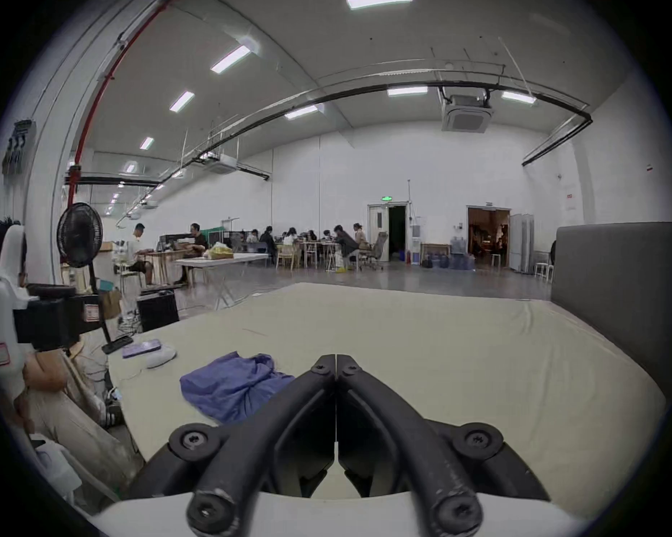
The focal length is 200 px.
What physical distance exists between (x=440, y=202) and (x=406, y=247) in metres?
1.999

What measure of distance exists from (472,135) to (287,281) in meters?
7.712

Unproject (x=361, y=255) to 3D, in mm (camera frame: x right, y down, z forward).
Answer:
(702, -358, 5616)

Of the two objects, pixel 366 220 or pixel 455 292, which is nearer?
pixel 455 292

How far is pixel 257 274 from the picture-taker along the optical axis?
16.241 feet

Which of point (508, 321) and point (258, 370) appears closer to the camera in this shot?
point (258, 370)

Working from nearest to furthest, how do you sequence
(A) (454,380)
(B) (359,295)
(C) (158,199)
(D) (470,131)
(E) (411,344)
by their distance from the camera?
(A) (454,380), (E) (411,344), (B) (359,295), (D) (470,131), (C) (158,199)

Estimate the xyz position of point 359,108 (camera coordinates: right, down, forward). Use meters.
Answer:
(0.811, -5.349, 5.448)

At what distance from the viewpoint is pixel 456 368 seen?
49.1cm

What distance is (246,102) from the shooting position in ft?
14.728

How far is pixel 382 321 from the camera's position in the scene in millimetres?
886

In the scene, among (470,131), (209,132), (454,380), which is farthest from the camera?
(209,132)

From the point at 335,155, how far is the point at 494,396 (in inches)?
331.28

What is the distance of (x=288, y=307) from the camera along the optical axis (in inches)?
42.20

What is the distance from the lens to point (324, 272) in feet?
17.342

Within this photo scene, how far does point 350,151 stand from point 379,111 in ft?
6.392

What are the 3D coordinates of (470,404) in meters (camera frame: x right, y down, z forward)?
(0.311, 0.316, 0.338)

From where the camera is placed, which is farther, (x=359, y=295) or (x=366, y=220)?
(x=366, y=220)

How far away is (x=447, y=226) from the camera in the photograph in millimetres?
6145

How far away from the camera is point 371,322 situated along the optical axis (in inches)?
34.52

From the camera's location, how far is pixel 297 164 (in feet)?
26.108

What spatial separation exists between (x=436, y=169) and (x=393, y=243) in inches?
122.35

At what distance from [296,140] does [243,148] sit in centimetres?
261.7
